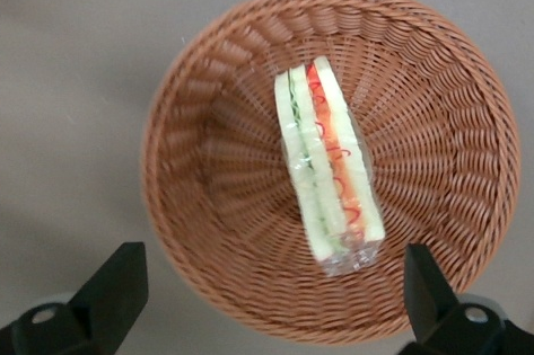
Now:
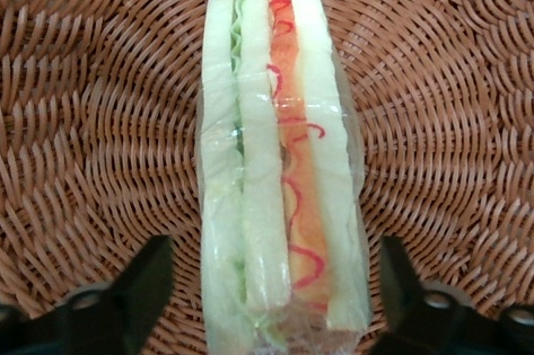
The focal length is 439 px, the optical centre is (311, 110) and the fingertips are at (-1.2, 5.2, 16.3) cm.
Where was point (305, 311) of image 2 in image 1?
[355, 234]
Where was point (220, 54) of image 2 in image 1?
[289, 119]
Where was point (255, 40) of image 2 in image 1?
[306, 109]
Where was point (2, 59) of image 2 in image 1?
[167, 135]
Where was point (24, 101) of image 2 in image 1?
[176, 157]
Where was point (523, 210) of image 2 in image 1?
[472, 179]
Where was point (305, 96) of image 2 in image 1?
[337, 136]
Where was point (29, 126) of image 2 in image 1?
[179, 170]
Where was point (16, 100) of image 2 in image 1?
[173, 157]
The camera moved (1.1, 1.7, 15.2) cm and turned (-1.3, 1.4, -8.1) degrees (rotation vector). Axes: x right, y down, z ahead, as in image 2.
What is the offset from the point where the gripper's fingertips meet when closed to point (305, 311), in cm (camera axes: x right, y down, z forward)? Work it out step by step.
Same point in image 1: (355, 234)
Lens distortion: small
Corrected for the turn = (355, 234) rotated by (1.3, -1.4, 8.1) degrees = (327, 227)
Disparity in y = 227 - 311 = -84 px
Pixels from centre = 227 - 110 = 117 px
Depth = (focal length × move down - pixels from centre × move ahead) / disparity = (439 × 1.7 - 117 × 15.2) / (-84) = (746.3 - 1778.4) / (-84) = -1032.1 / (-84) = 12.3 cm
Right of the camera = (x - centre x) × depth / focal length = (305 - 311) × 12.3 / 439 = -0.2 cm
Down from the camera = (y - centre y) × depth / focal length = (311 - 110) × 12.3 / 439 = 5.6 cm
Offset = (right, down, depth) - fingertips = (-0.2, 5.6, 12.3) - (-1.2, 5.2, 16.3) = (1.0, 0.4, -4.0) cm
Between the fingers? maybe
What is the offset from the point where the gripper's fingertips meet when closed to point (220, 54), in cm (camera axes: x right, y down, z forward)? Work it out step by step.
Same point in image 1: (289, 119)
Lens distortion: small
Corrected for the turn = (289, 119) rotated by (1.3, -1.4, 8.1) degrees = (278, 105)
Disparity in x = 278 - 220 = 58 px
Pixels from centre = 278 - 311 = -33 px
Depth = (focal length × move right - pixels from centre × move ahead) / disparity = (439 × 1.1 - (-33) × 15.2) / 58 = (482.9 - (-501.6)) / 58 = 984.5 / 58 = 17.0 cm
Right of the camera = (x - centre x) × depth / focal length = (220 - 311) × 17.0 / 439 = -3.5 cm
Down from the camera = (y - centre y) × depth / focal length = (54 - 110) × 17.0 / 439 = -2.2 cm
Offset = (right, down, depth) - fingertips = (-3.5, -2.2, 17.0) - (-1.2, 5.2, 16.3) = (-2.3, -7.4, 0.7) cm
Between the fingers? no
